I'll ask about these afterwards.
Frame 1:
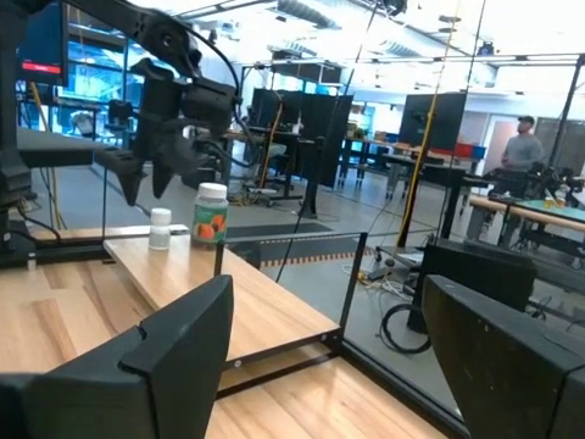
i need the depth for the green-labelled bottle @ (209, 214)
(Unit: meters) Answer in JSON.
{"value_m": 0.7}
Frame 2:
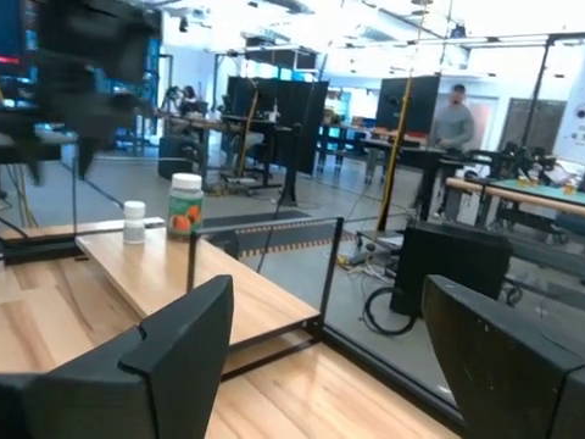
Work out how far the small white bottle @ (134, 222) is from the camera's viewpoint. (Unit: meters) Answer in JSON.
{"value_m": 0.7}
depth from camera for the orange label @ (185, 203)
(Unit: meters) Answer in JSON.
{"value_m": 0.7}
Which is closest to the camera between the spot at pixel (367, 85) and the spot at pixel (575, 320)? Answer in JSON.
{"value": "spot at pixel (575, 320)"}
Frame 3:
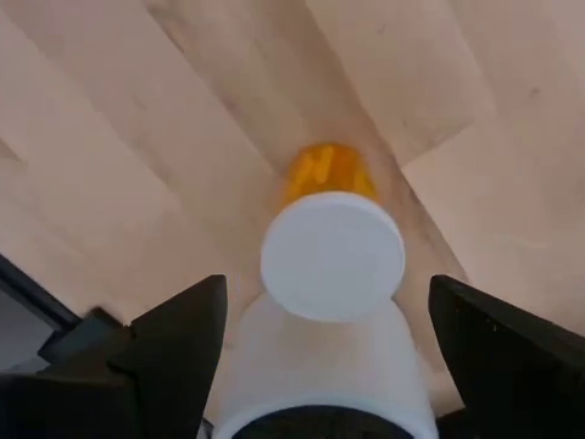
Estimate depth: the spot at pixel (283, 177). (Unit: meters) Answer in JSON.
{"value_m": 0.2}
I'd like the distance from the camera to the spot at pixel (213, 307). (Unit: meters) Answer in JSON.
{"value_m": 0.1}
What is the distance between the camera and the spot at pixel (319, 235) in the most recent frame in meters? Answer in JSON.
{"value_m": 0.1}
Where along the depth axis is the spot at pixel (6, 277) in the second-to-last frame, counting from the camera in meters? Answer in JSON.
{"value_m": 0.6}
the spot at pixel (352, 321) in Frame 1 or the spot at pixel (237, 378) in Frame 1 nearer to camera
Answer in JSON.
{"value": "spot at pixel (237, 378) in Frame 1"}
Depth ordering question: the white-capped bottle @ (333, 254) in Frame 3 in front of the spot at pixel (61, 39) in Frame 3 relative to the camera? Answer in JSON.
{"value": true}
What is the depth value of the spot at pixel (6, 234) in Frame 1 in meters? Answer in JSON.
{"value_m": 0.6}
